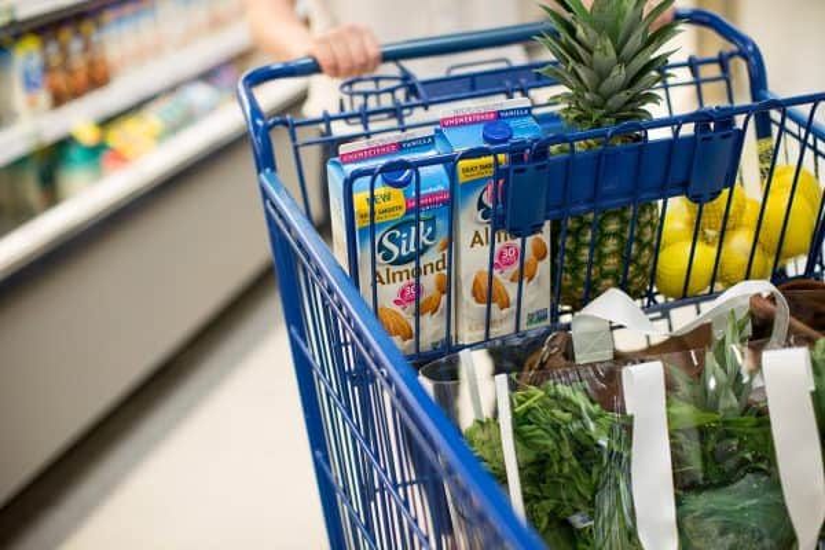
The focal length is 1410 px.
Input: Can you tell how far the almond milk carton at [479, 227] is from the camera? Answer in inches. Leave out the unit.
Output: 52.1
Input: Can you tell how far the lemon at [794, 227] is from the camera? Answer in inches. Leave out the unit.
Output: 56.2
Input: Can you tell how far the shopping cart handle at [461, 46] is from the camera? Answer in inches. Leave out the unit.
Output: 62.7
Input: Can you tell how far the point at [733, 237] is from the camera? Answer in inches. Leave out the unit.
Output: 56.5
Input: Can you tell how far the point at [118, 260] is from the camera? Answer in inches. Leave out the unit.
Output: 93.4
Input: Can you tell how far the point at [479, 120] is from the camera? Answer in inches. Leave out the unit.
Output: 53.6
